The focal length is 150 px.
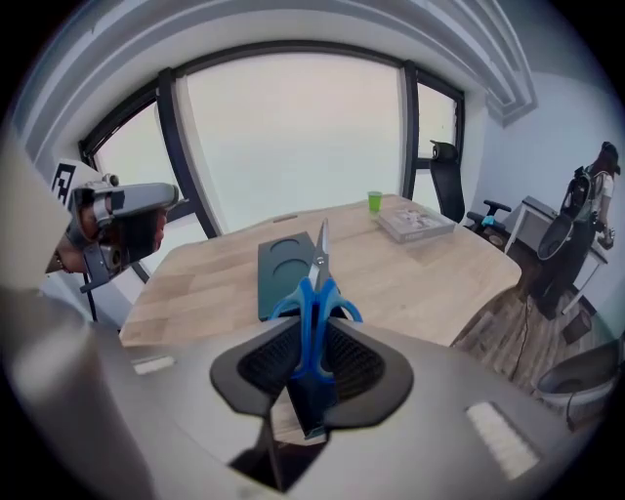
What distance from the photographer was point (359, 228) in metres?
0.562

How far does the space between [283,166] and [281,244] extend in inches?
29.81

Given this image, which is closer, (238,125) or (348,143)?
(238,125)

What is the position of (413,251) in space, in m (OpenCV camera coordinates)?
(0.307, 0.014, 0.410)

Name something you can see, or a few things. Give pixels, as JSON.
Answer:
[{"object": "scissors", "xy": [315, 284]}]

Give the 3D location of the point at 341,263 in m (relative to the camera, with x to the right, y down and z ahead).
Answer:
(0.076, 0.046, 0.417)

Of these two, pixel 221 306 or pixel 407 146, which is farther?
pixel 407 146

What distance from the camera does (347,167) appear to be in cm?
104.7

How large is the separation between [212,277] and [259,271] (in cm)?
24.0

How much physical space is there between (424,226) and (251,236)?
68.9cm

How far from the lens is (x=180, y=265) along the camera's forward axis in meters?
0.516

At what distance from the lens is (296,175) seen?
0.982 meters

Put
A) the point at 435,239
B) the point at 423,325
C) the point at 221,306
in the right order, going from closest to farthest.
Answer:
the point at 423,325
the point at 221,306
the point at 435,239

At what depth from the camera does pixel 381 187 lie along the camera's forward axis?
122.8 centimetres

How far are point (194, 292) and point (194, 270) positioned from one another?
13.8 cm

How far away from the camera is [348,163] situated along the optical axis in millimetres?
1032

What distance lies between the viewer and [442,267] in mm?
338

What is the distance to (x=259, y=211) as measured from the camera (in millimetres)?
1051
